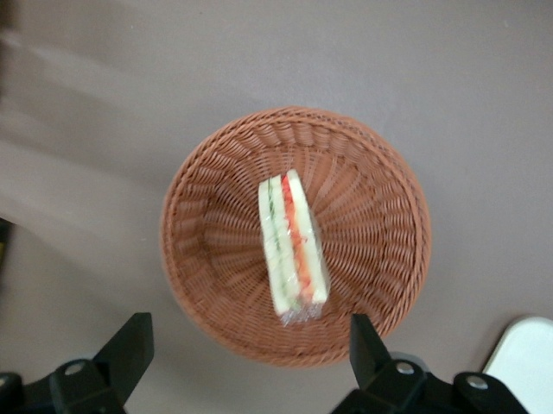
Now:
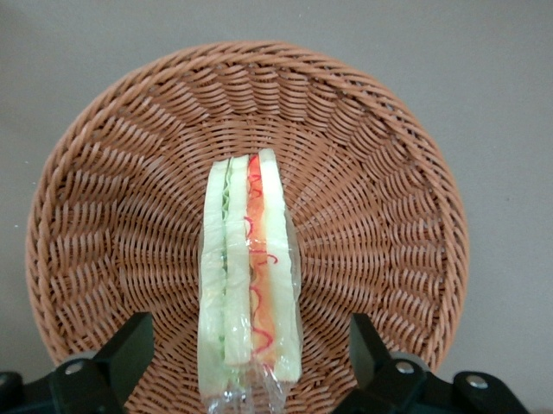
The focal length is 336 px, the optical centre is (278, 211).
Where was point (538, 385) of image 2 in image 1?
[504, 297]
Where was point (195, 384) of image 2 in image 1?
[269, 321]
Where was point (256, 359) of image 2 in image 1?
[302, 293]
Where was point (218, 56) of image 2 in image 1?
[253, 123]
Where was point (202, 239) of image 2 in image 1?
[262, 232]
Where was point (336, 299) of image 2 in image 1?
[351, 256]
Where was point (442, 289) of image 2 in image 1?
[415, 242]
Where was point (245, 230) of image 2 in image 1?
[286, 225]
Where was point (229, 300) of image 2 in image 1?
[283, 265]
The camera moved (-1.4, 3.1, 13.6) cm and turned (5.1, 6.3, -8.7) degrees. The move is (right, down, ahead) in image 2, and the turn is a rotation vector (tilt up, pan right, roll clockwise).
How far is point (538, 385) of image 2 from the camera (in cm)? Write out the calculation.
In image 1: (504, 297)
Lens distortion: small
Corrected for the turn = (504, 297) rotated by (-5.1, -6.3, 8.7) degrees = (443, 353)
Disparity in x = 443 − 538 = -95 px
Pixels from centre = 443 − 278 = 165 px
Depth = (focal length × move right − pixels from centre × move ahead) / disparity = (336 × (-1.4) − 165 × 13.6) / (-95) = (-470.4 − 2244) / (-95) = -2714.4 / (-95) = 28.6 cm
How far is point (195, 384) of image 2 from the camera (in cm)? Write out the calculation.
In image 1: (269, 321)
Lens distortion: small
Corrected for the turn = (269, 321) rotated by (-5.1, -6.3, 8.7) degrees = (211, 351)
Disparity in y = 351 − 384 = -33 px
Pixels from centre = 351 − 211 = 140 px
Depth = (focal length × move down − pixels from centre × move ahead) / disparity = (336 × 3.1 − 140 × 13.6) / (-33) = (1041.6 − 1904) / (-33) = -862.4 / (-33) = 26.1 cm
